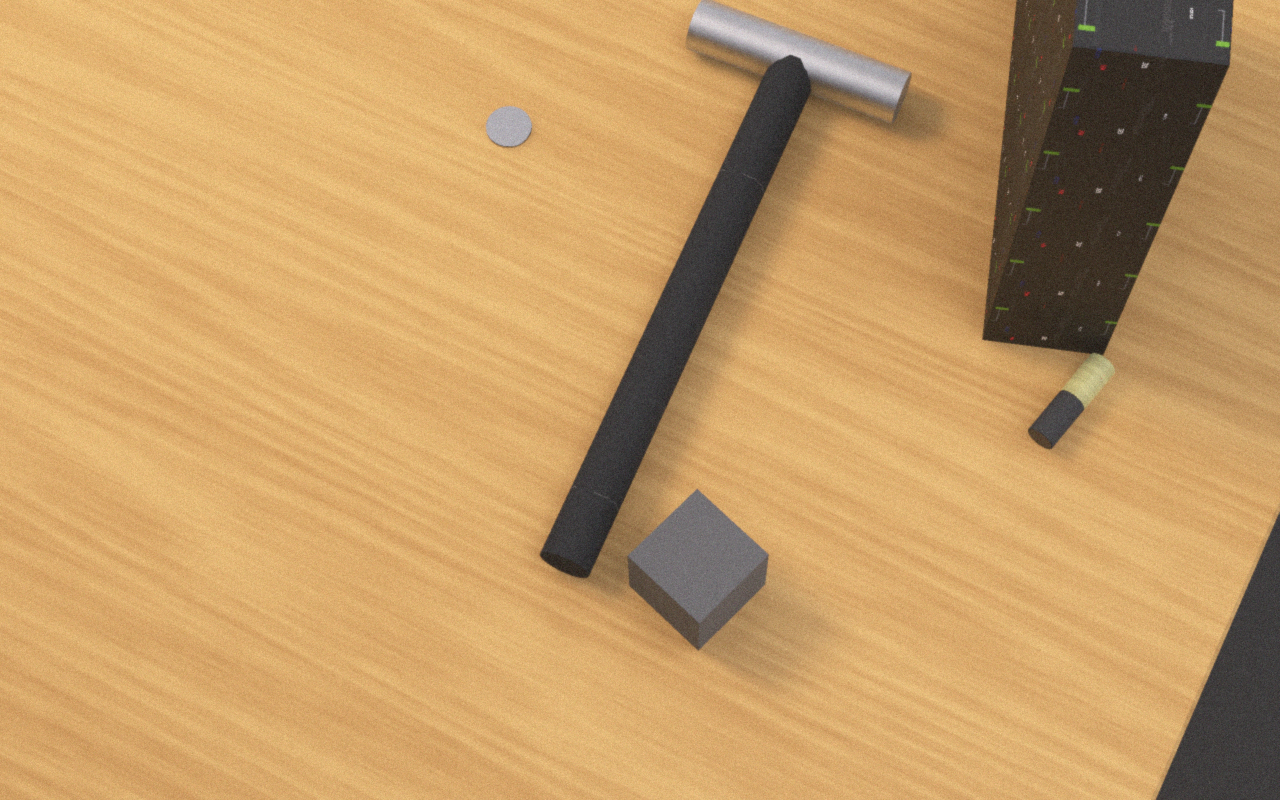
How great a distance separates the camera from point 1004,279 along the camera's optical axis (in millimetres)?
1044

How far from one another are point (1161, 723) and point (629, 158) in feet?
1.222

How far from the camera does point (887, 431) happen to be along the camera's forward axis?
1092mm

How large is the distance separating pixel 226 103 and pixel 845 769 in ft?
1.482

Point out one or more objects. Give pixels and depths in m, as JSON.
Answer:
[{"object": "battery", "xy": [1071, 401], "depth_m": 1.081}, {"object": "coin", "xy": [508, 127], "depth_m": 1.153}]

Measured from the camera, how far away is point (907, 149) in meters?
1.148

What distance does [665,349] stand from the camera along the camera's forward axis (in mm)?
1082

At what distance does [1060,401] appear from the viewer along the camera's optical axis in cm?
108.2

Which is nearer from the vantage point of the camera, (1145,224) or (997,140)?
(1145,224)

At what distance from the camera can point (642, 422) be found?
3.511ft

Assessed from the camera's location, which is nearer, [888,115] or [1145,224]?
[1145,224]

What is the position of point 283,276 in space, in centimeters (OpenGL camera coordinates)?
(-17.3, 6.0, -112.7)

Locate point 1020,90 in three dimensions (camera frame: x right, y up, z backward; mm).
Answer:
(176, 143, -1074)

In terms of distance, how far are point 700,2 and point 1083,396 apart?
0.272 m

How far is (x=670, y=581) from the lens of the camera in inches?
40.15

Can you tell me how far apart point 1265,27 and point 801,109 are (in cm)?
24.2

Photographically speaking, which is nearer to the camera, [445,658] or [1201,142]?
[445,658]

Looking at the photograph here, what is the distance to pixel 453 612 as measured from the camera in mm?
1062
